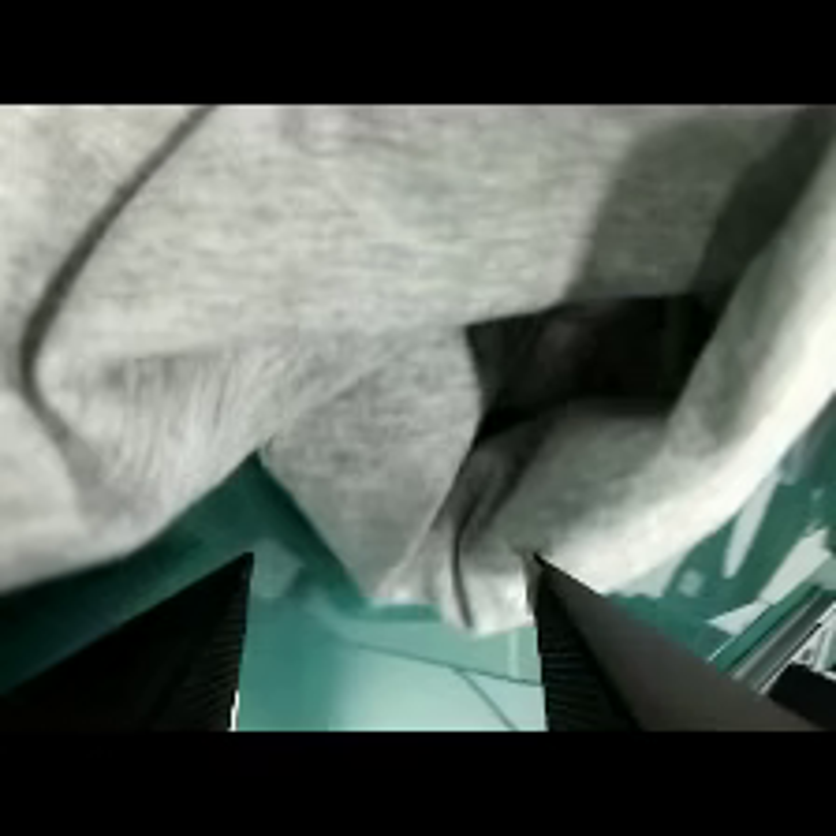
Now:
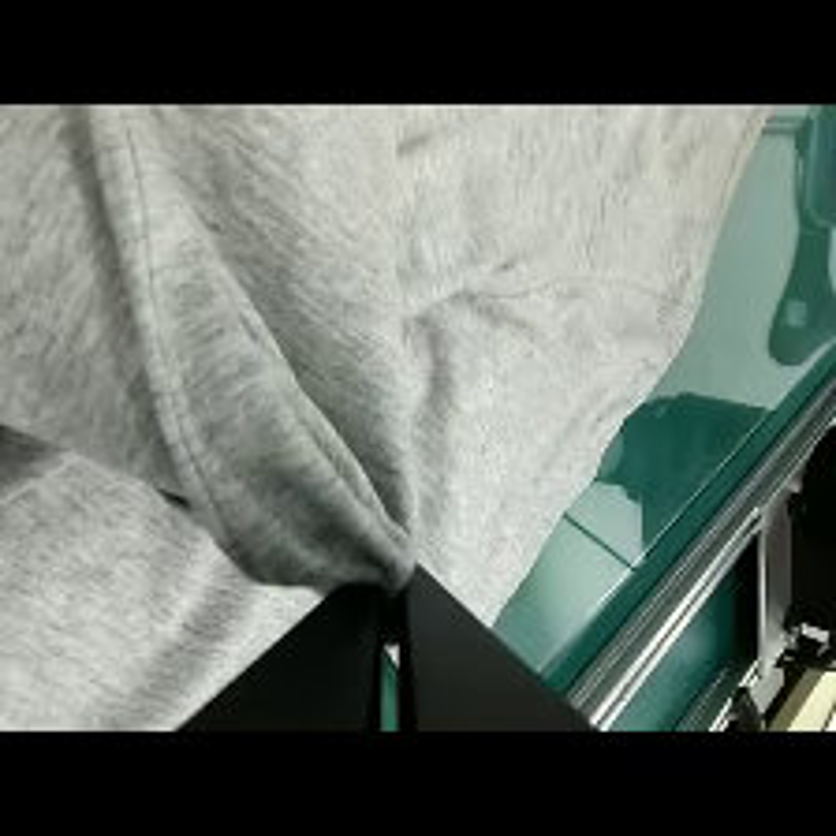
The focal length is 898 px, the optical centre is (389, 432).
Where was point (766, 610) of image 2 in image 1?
out of view
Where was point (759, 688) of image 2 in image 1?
out of view
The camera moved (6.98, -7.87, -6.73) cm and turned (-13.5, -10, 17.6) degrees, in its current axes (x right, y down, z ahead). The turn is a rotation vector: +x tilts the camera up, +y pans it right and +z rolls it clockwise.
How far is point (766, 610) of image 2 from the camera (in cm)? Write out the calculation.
Match in image 1: out of view, so can't triangulate
Estimated depth ≈ 59.4 cm
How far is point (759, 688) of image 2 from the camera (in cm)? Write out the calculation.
Match in image 1: out of view, so can't triangulate
Estimated depth ≈ 62.3 cm
